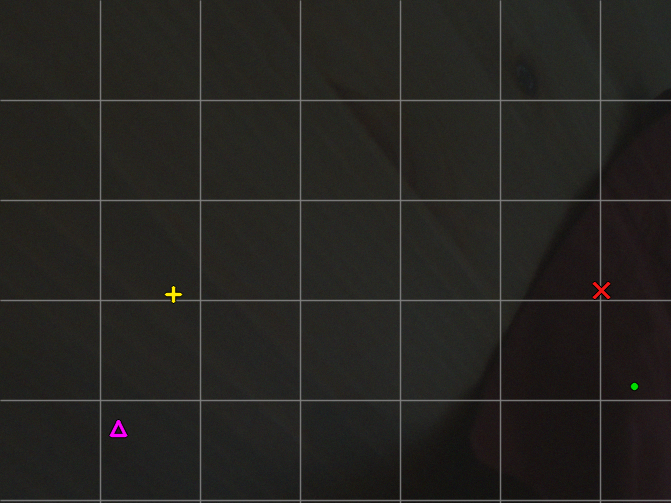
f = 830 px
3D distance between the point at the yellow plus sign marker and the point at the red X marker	13.0 cm
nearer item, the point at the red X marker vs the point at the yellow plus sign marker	the point at the yellow plus sign marker
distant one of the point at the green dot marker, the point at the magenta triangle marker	the point at the green dot marker
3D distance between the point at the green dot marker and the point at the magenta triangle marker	13.1 cm
